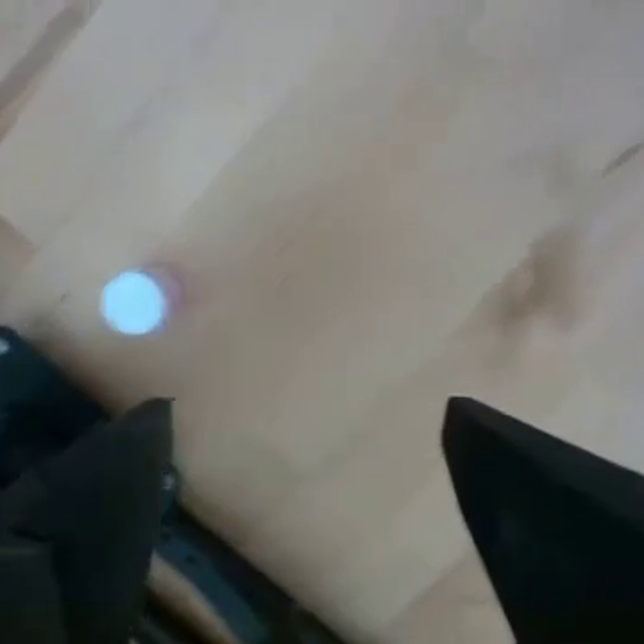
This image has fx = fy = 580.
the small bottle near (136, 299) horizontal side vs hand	left
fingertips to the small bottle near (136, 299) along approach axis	13 cm
